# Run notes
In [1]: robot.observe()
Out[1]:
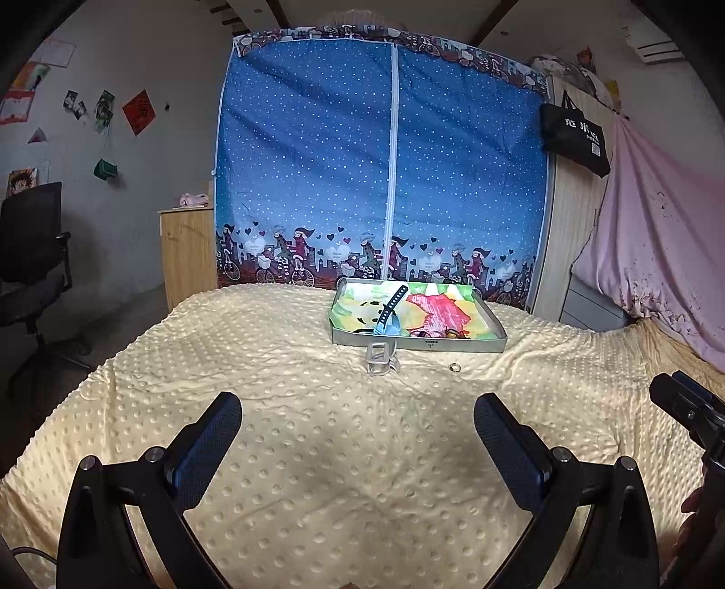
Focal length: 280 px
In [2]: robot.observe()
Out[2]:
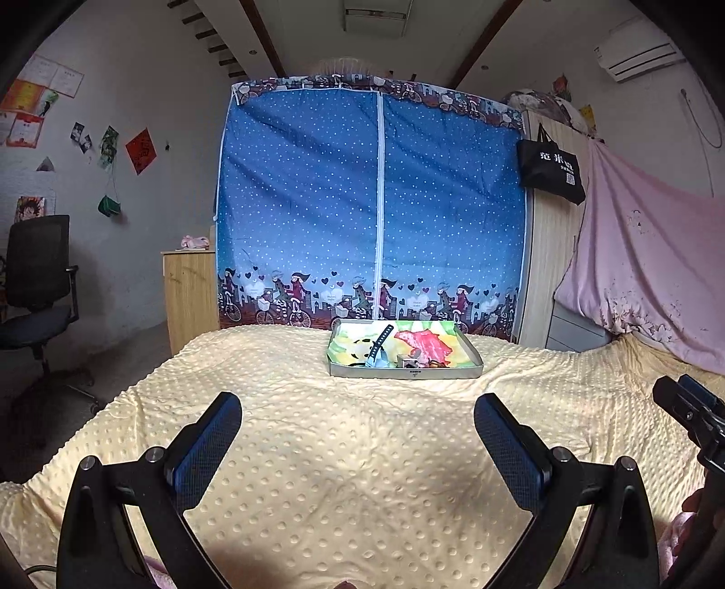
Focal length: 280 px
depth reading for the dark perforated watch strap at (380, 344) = 57.6 centimeters
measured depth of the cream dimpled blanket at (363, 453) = 36.2 centimeters
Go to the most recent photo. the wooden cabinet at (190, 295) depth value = 143.2 centimeters
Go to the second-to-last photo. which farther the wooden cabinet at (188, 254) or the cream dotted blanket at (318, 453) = The wooden cabinet
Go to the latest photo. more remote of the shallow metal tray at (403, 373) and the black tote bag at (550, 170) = The black tote bag
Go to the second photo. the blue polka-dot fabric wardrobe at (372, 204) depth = 116.4 centimeters
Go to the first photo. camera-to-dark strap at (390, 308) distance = 49.0 centimeters
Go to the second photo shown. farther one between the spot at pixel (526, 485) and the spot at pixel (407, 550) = The spot at pixel (407, 550)
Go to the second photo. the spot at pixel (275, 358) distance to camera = 61.3 centimeters
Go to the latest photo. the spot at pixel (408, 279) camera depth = 122.1 centimeters
